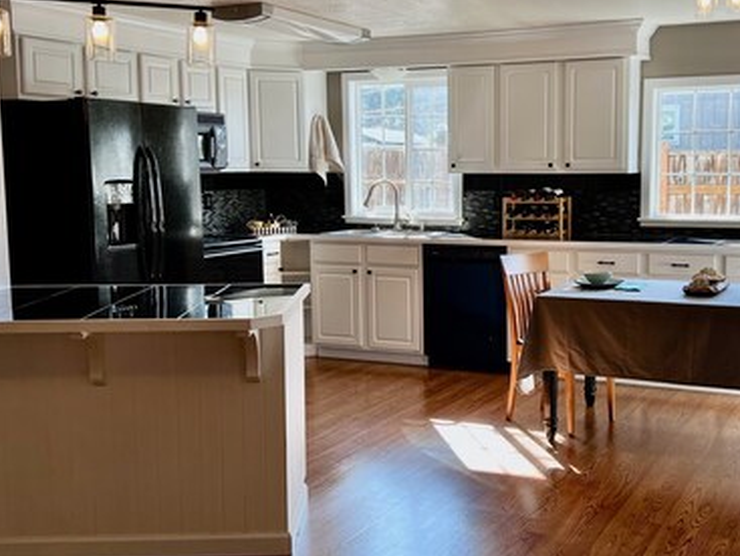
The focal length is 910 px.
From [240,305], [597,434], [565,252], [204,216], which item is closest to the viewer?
[240,305]

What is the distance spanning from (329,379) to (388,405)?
794 mm

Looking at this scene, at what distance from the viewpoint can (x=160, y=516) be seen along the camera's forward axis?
11.0 ft

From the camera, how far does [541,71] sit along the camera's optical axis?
19.8 feet

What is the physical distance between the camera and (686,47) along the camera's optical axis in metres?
5.81

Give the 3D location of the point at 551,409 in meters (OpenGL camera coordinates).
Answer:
(0.90, -0.65, -4.48)

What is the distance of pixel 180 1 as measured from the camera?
504 centimetres

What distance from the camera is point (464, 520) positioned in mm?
3585

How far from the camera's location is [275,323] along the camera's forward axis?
316 cm

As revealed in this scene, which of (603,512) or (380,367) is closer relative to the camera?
(603,512)

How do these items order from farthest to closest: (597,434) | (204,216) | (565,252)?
1. (204,216)
2. (565,252)
3. (597,434)

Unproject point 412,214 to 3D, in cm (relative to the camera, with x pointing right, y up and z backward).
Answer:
(33, 48, -694)

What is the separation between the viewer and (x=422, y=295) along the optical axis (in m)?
6.26

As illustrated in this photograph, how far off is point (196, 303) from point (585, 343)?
1839mm

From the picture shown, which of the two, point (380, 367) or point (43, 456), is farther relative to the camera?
point (380, 367)

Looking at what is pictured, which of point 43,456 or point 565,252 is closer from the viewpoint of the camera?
point 43,456

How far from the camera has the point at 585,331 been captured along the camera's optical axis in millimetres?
4206

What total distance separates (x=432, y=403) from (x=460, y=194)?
1.96 meters

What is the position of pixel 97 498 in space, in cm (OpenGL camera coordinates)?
(-96, -79, -337)

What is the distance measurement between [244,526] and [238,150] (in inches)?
153

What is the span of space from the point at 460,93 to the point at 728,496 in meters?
3.56

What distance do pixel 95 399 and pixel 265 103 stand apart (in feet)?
12.8

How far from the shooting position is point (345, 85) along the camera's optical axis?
705cm
